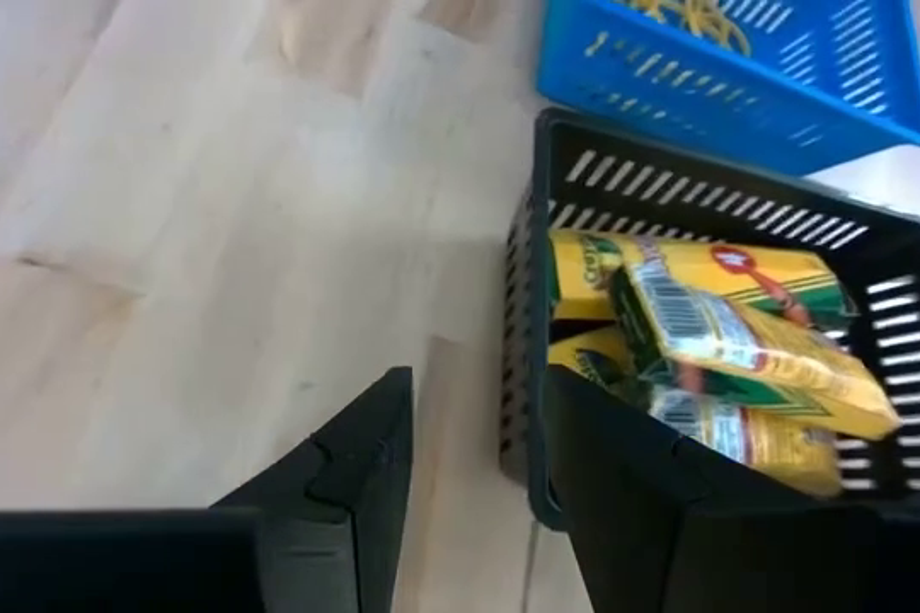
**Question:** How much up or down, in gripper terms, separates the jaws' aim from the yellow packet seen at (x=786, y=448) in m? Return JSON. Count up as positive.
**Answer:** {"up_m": -0.043}

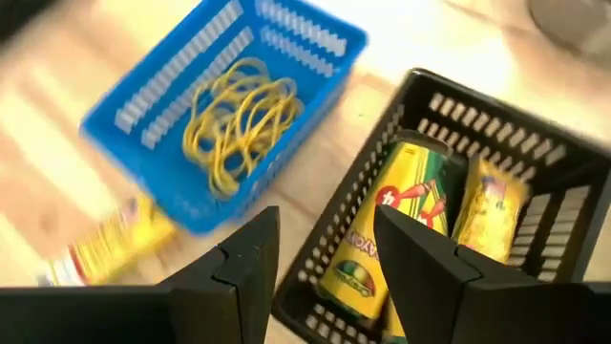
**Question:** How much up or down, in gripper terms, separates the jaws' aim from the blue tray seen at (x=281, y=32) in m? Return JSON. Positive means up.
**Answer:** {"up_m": 0.071}

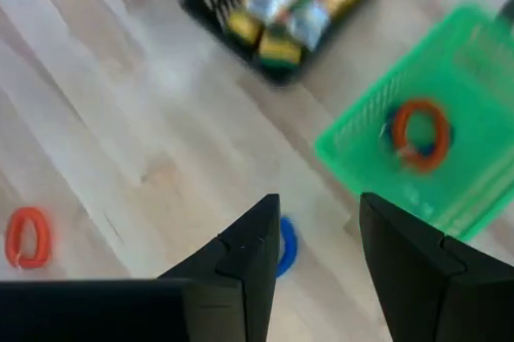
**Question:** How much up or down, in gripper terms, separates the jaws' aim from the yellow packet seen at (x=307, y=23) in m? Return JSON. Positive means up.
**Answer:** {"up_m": 0.061}

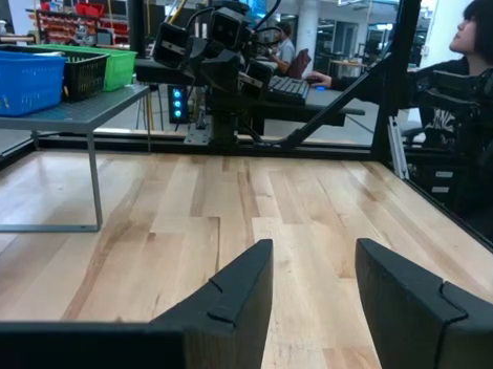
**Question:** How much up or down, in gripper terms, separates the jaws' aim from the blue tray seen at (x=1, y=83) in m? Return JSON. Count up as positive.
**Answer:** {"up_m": 0.043}

